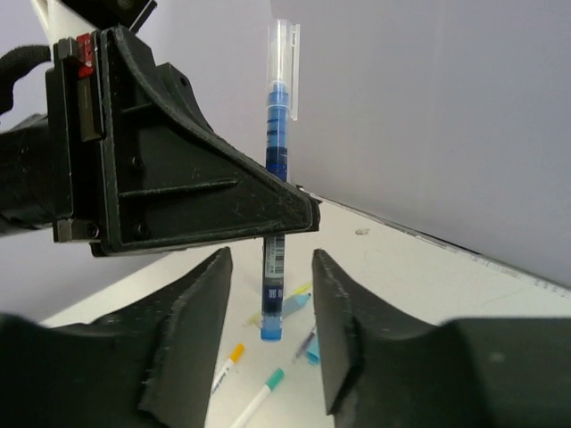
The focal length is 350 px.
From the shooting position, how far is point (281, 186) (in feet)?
0.47

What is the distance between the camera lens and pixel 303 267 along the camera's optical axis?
0.67m

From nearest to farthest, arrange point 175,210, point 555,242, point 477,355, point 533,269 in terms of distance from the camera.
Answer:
point 477,355 → point 175,210 → point 555,242 → point 533,269

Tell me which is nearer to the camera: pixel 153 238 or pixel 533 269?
pixel 153 238

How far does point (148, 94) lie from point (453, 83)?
1.843ft

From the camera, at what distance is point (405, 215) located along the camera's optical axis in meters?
0.76

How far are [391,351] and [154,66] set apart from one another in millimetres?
165

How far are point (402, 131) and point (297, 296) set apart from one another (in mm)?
373

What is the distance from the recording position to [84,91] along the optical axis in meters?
0.15

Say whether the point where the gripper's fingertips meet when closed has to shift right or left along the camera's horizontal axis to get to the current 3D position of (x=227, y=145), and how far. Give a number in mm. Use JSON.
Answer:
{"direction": "left", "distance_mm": 18}

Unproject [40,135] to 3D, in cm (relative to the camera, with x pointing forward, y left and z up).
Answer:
(16.2, 11.5, 3.9)

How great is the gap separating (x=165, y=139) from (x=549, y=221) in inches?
24.40

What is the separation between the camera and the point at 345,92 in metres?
0.72

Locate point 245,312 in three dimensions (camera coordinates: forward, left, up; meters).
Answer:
(0.583, 0.067, -0.156)

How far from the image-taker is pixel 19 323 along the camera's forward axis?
3.5 cm

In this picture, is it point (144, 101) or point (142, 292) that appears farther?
point (142, 292)

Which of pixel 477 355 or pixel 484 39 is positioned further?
pixel 484 39

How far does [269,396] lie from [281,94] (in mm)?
416

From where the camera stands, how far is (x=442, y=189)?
0.67m

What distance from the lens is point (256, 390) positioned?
463 millimetres

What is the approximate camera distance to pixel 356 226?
0.76 metres

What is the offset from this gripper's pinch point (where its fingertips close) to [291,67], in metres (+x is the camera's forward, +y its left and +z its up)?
(0.014, -0.009, 0.088)

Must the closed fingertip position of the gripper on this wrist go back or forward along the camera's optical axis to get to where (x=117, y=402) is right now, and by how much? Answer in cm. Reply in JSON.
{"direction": "back", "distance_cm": 9.5}

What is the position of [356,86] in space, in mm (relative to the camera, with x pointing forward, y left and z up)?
(701, -142, 268)

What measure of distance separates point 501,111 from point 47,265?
0.82 meters

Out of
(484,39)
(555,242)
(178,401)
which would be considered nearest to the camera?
(178,401)

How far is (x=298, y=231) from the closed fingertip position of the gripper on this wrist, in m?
0.02
